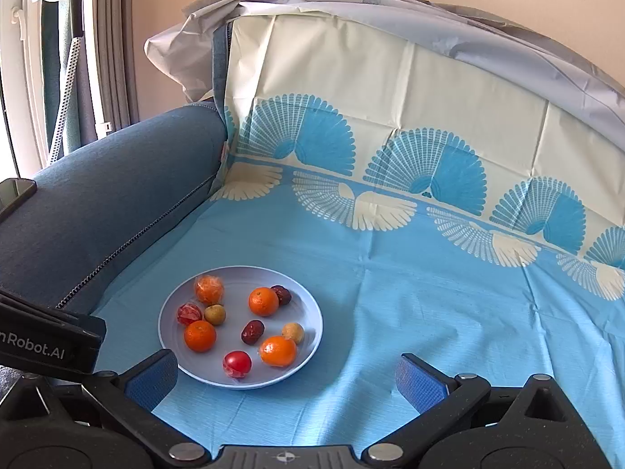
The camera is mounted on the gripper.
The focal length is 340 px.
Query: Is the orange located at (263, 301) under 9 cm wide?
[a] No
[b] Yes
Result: [b] Yes
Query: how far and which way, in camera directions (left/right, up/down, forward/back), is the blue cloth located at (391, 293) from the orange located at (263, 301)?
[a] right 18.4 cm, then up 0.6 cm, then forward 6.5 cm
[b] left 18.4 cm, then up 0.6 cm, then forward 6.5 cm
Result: [a] right 18.4 cm, then up 0.6 cm, then forward 6.5 cm
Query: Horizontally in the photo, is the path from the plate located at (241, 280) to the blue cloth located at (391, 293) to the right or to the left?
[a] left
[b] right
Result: [b] right
